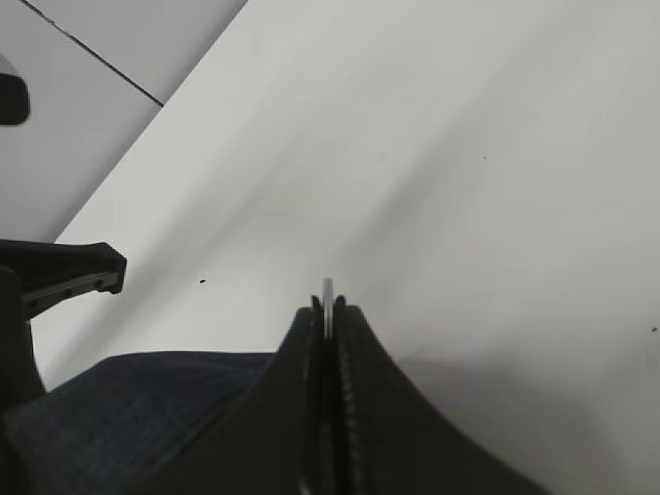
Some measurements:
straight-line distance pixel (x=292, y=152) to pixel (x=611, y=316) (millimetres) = 322
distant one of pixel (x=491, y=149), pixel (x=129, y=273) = pixel (x=129, y=273)
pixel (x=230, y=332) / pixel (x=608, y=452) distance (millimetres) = 285
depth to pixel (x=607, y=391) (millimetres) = 239
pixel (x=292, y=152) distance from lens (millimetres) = 493
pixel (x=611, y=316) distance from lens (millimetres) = 252
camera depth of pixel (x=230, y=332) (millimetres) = 427
